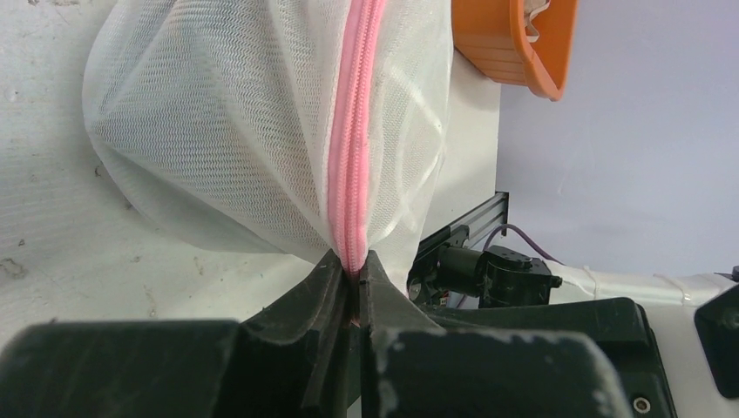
### is the point at (220,115) nearer to camera compared to the point at (574,285)
Yes or no?
yes

### does the point at (554,223) sit closer to the lens than the point at (624,35) does
Yes or no?
no

### Give the depth of the point at (227,165) relative to the camera. Measure in centimetres. Tell me briefly.
In this image, the depth of the point at (227,165) is roughly 14.4 cm.

### Range to the point at (172,246) in centimetres? Tell me briefly.
Along the camera's viewing axis, the point at (172,246) is 22.6 cm out.

